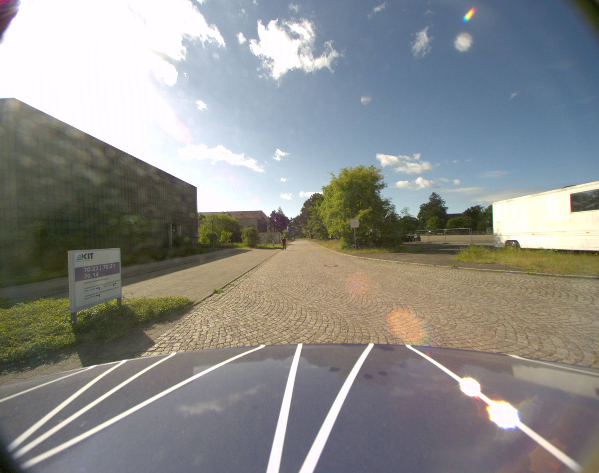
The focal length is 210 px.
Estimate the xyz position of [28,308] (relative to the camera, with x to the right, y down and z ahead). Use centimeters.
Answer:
(-625, 159, 482)

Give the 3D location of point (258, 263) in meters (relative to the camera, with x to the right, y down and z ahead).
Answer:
(-2.81, 1.62, 13.92)

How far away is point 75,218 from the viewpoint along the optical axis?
16.2 meters

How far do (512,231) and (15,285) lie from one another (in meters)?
25.1

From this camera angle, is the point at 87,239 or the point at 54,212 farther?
the point at 87,239

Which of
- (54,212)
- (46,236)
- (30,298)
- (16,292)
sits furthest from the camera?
(54,212)

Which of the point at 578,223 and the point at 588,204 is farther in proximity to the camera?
the point at 588,204

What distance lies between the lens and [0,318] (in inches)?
166

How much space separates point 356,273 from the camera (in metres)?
9.41

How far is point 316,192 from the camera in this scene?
2944 inches

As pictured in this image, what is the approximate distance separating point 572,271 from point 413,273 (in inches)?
210

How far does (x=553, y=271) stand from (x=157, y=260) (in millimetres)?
20809

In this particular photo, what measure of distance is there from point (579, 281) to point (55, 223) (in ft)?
91.0

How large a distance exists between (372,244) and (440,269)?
9.03 metres

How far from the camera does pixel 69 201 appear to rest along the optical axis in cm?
1575

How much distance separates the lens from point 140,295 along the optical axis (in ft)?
20.7

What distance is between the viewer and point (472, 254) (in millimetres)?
11214

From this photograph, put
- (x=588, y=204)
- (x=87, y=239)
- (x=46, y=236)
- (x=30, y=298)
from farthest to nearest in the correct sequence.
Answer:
(x=87, y=239)
(x=588, y=204)
(x=46, y=236)
(x=30, y=298)

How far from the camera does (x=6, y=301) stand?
593 centimetres

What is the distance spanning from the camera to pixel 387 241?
65.1 feet

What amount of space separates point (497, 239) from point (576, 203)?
4.06 meters

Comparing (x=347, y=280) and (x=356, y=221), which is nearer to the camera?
(x=347, y=280)

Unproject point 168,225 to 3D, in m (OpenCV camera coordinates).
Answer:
(-17.22, -1.67, 27.45)
